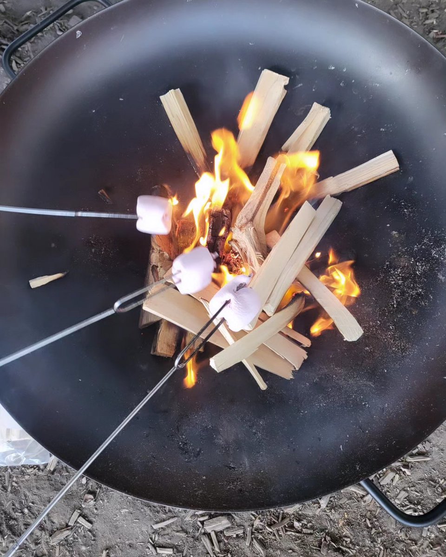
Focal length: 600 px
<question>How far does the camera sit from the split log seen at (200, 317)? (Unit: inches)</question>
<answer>24.7 inches.</answer>
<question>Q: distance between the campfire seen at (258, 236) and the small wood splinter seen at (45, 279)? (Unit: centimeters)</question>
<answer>22.1 centimeters.</answer>
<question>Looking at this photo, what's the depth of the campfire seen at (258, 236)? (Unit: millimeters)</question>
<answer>621 millimeters.</answer>
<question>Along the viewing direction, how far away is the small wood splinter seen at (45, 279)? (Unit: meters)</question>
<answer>0.614 meters.</answer>
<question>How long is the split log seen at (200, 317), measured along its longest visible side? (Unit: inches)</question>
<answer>6.5 inches.</answer>
